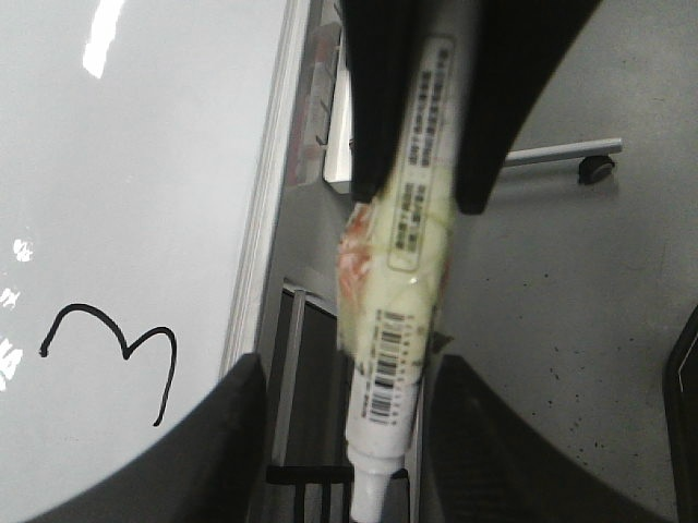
the marker near (405, 295) depth estimate (meters) = 0.103
the point at (474, 177) distance to camera (meters) = 0.102
farther of the point at (363, 360) and the whiteboard near (142, 218) = whiteboard near (142, 218)
depth at the point at (189, 448) (meters) = 0.076
camera range to the point at (289, 56) (meters) = 0.385
